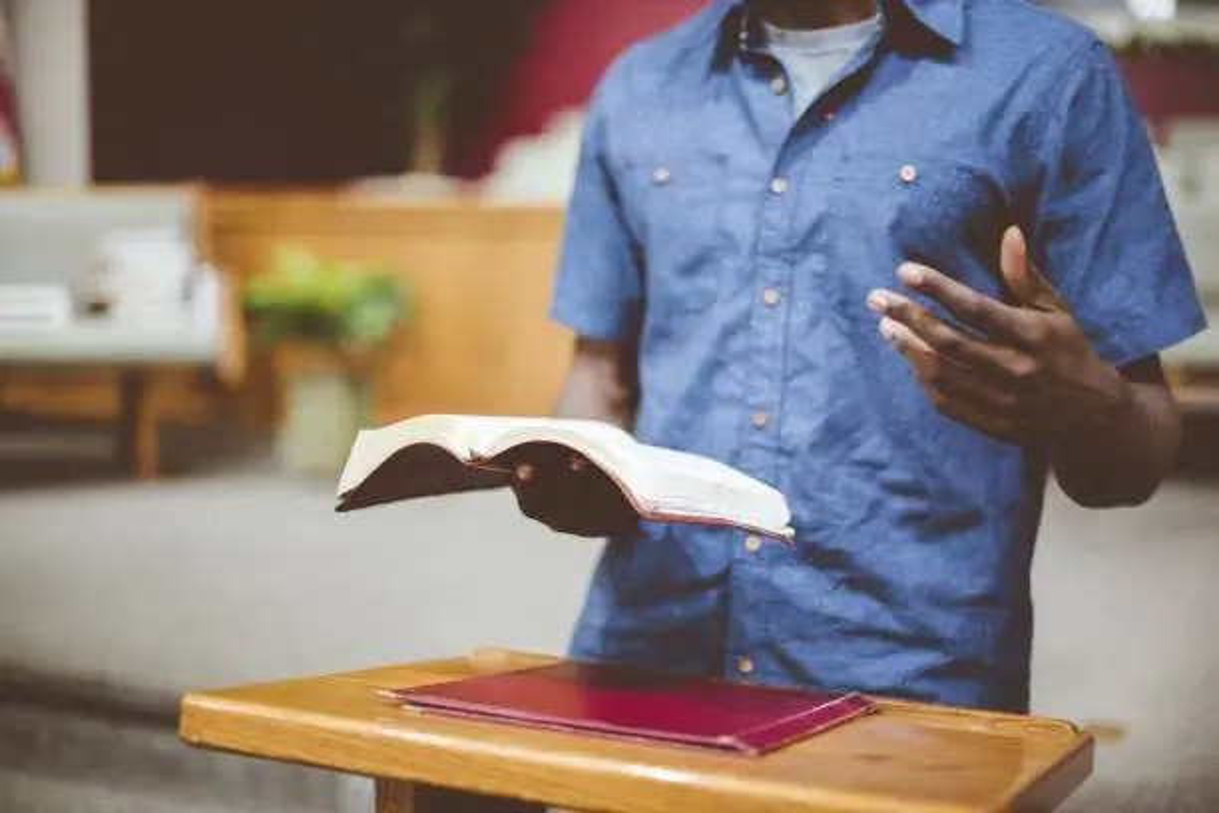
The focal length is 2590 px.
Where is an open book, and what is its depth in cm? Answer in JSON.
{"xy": [508, 443], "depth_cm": 176.4}
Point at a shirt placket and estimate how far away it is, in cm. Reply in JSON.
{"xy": [773, 297], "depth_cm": 204.5}
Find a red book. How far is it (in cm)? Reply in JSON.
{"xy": [640, 706], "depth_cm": 171.5}
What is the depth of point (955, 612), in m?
1.995
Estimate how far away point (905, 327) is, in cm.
170.9
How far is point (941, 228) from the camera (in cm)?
197.9
